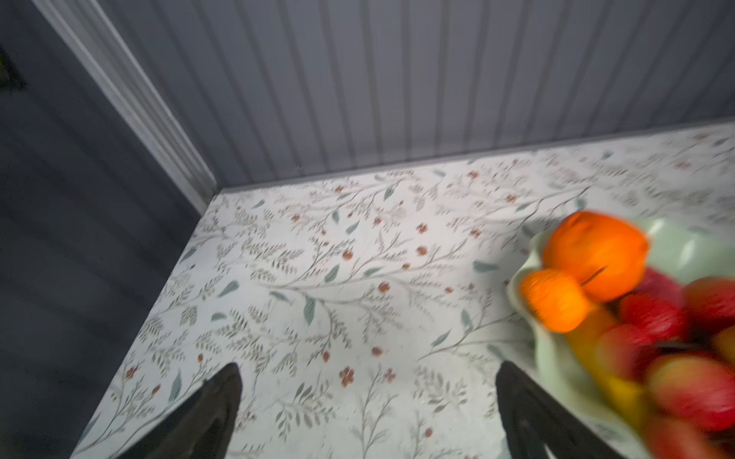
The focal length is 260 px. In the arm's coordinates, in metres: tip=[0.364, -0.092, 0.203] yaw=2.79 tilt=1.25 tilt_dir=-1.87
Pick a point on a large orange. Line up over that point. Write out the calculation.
Large orange: pixel (595, 247)
Going straight down, the gripper lands at: (397, 450)
Offset right in the picture ≈ 0.188 m
Offset up in the picture ≈ 0.115 m
Picture right, in the arm's axes = (cos(yaw), sin(yaw)) = (cos(2.79), sin(2.79)) = (-0.939, 0.344)
Picture up, in the arm's axes = (-sin(yaw), cos(yaw)) = (-0.344, -0.939)
Move = offset right × picture right + offset up × picture up = 0.188 × (-0.939, 0.344) + 0.115 × (-0.344, -0.939) = (-0.216, -0.043) m
New position = tip + move = (0.364, -0.092) + (-0.216, -0.043) = (0.148, -0.135) m
Distance to move = √((-0.216)² + (-0.043)²) = 0.220 m
Lined up before the move (within 0.02 m)? 0.220 ≥ 0.02, so no
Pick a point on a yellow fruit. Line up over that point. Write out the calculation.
Yellow fruit: pixel (555, 297)
Going straight down, the gripper lands at: (397, 450)
Offset right in the picture ≈ 0.144 m
Offset up in the picture ≈ 0.083 m
Picture right, in the arm's axes = (cos(yaw), sin(yaw)) = (cos(2.79), sin(2.79)) = (-0.939, 0.344)
Picture up, in the arm's axes = (-sin(yaw), cos(yaw)) = (-0.344, -0.939)
Move = offset right × picture right + offset up × picture up = 0.144 × (-0.939, 0.344) + 0.083 × (-0.344, -0.939) = (-0.164, -0.028) m
New position = tip + move = (0.364, -0.092) + (-0.164, -0.028) = (0.200, -0.120) m
Distance to move = √((-0.164)² + (-0.028)²) = 0.166 m
Lined up before the move (within 0.02 m)? 0.166 ≥ 0.02, so no
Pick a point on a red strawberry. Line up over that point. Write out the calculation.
Red strawberry: pixel (647, 311)
Going straight down, the gripper lands at: (397, 450)
Offset right in the picture ≈ 0.206 m
Offset up in the picture ≈ 0.067 m
Picture right, in the arm's axes = (cos(yaw), sin(yaw)) = (cos(2.79), sin(2.79)) = (-0.939, 0.344)
Picture up, in the arm's axes = (-sin(yaw), cos(yaw)) = (-0.344, -0.939)
Move = offset right × picture right + offset up × picture up = 0.206 × (-0.939, 0.344) + 0.067 × (-0.344, -0.939) = (-0.216, 0.008) m
New position = tip + move = (0.364, -0.092) + (-0.216, 0.008) = (0.148, -0.084) m
Distance to move = √((-0.216)² + 0.008²) = 0.216 m
Lined up before the move (within 0.02 m)? 0.216 ≥ 0.02, so no
